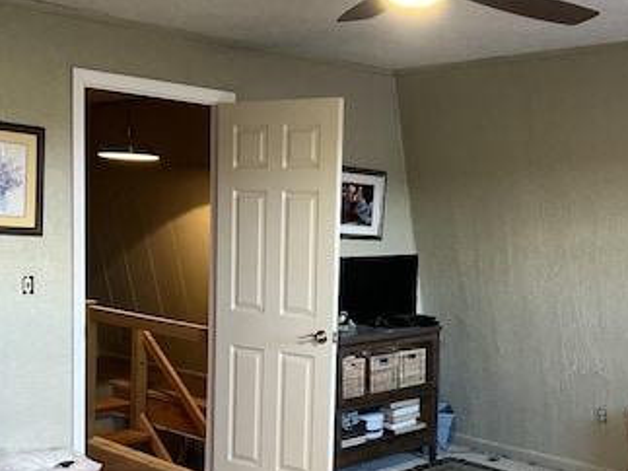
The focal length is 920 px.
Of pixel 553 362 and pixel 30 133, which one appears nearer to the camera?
pixel 30 133

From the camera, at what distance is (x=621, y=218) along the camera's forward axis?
511 centimetres

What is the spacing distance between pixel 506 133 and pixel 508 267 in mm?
829

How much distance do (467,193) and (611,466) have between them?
190cm

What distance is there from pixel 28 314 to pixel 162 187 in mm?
3170

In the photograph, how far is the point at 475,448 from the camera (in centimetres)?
594

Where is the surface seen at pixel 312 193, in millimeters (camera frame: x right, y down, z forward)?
(-5, -199, 4530)

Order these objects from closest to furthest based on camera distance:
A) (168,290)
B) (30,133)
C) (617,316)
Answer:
(30,133) < (617,316) < (168,290)

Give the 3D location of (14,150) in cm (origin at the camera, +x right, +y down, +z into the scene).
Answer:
(-131, -36, 422)

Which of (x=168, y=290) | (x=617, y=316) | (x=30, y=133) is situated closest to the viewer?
(x=30, y=133)

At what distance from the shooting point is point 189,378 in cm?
719

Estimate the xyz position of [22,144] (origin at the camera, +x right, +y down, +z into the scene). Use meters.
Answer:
(-1.28, -0.39, 4.24)

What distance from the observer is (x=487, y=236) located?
579 centimetres

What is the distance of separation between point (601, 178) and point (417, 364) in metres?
1.57

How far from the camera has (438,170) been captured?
5.97 meters

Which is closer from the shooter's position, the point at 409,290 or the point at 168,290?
the point at 409,290

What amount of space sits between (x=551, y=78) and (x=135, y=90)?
2.26m

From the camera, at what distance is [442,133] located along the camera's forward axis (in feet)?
19.2

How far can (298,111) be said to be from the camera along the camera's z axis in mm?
4579

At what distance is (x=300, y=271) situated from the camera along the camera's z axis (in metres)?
4.58

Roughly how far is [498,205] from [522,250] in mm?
317

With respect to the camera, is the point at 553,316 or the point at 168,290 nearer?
the point at 553,316

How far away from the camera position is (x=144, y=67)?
4.67m
